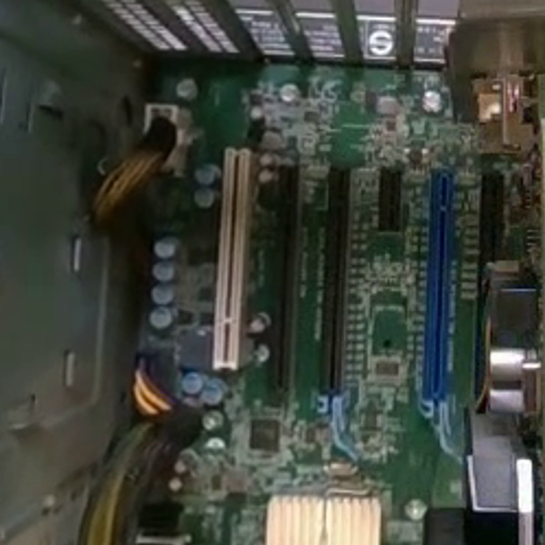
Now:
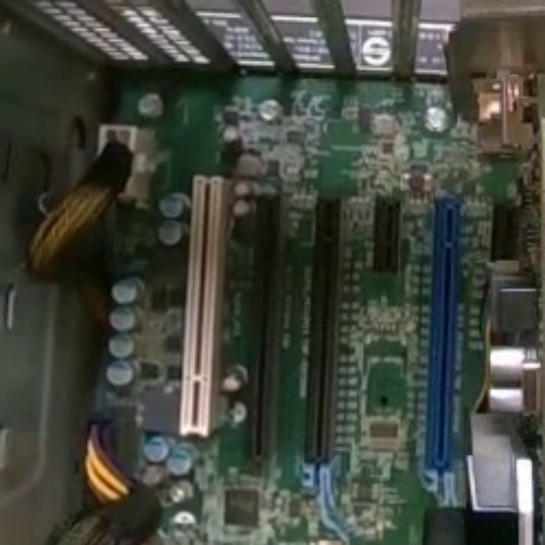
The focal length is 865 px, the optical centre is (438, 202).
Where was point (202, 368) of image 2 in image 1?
[232, 312]
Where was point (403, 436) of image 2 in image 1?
[404, 374]
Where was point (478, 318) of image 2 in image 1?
[470, 273]
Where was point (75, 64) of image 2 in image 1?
[125, 52]
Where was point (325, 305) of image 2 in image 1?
[336, 260]
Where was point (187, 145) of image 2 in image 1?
[217, 123]
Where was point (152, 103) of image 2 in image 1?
[188, 88]
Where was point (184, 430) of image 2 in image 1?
[217, 365]
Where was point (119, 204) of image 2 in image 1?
[159, 173]
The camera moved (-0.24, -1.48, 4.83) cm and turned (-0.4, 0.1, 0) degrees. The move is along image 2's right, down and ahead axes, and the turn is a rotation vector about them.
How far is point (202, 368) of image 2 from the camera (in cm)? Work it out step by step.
Same point in image 1: (232, 312)
Lens distortion: small
Without the rotation = (232, 312) rotated by (0.4, -0.1, 0) degrees = (231, 306)
Disparity in y = 306 - 368 = -62 px
Pixels from centre = 306 - 202 = 104 px
Depth = (focal length × move down - pixels from centre × move ahead) / disparity = (865 × (-1.48) - 104 × 4.83) / (-62) = (-1280.2 - 502.32) / (-62) = -1782.52 / (-62) = 28.8 cm
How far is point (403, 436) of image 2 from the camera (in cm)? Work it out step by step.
Same point in image 1: (404, 374)
Lens distortion: small
Without the rotation = (404, 374) rotated by (0.4, -0.1, 0) degrees = (403, 368)
Disparity in y = 368 - 436 = -68 px
Pixels from centre = 368 - 202 = 166 px
Depth = (focal length × move down - pixels from centre × move ahead) / disparity = (865 × (-1.48) - 166 × 4.83) / (-68) = (-1280.2 - 801.78) / (-68) = -2081.98 / (-68) = 30.6 cm
